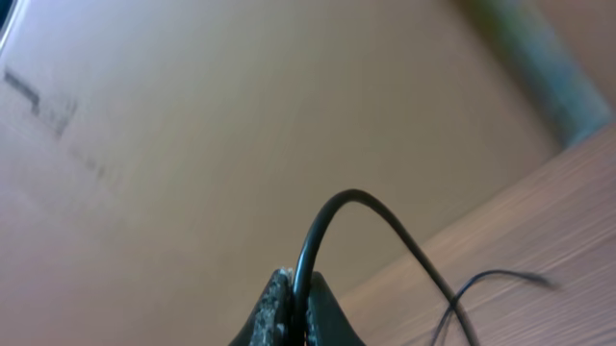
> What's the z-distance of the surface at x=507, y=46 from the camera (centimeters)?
43.0 cm.
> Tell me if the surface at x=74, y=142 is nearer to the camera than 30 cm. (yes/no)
No.
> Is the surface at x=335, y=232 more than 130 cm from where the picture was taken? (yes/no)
No.
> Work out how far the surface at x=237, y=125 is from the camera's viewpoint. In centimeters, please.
51.7 cm.
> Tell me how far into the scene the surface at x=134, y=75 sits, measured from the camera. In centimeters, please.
50.2 cm.
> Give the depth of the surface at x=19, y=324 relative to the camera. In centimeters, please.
76.8 cm.
